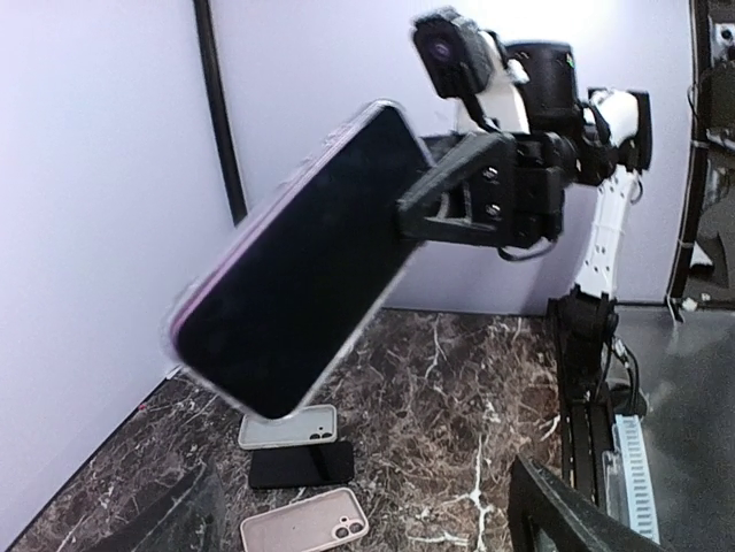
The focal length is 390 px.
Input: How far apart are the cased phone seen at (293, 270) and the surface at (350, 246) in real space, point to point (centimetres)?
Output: around 2.9 centimetres
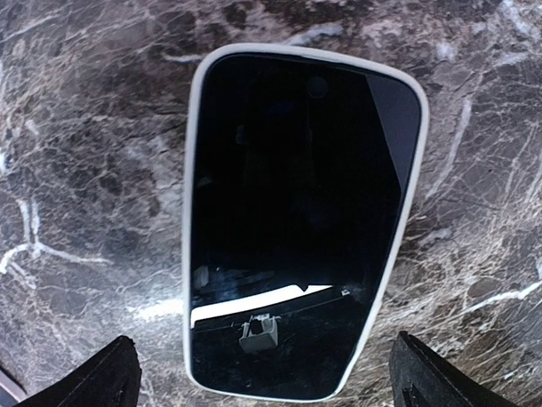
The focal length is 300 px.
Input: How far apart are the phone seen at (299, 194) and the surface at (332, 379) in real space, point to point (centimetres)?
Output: around 9.8 centimetres
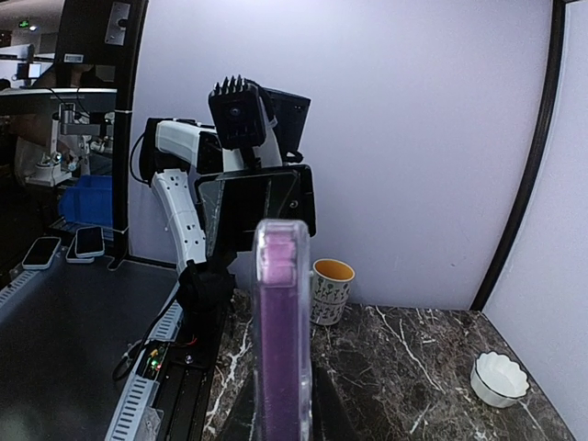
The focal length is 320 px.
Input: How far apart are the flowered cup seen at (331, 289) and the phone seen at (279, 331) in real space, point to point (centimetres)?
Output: around 55.8 centimetres
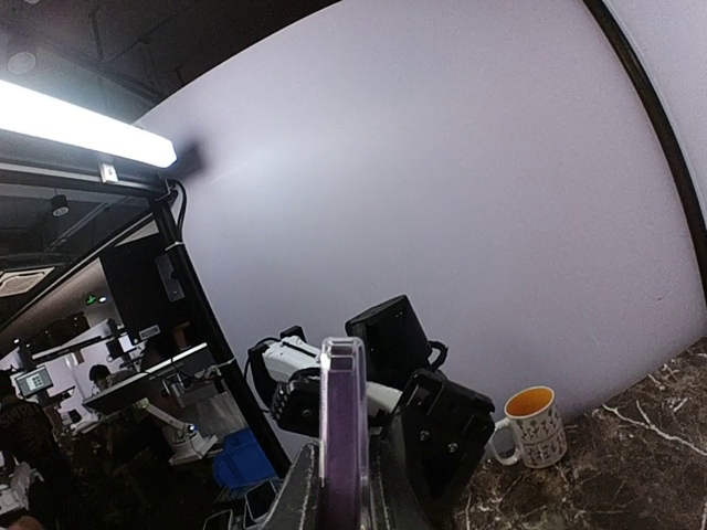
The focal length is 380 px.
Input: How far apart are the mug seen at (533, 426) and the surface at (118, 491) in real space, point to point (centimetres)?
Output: around 339.5 centimetres
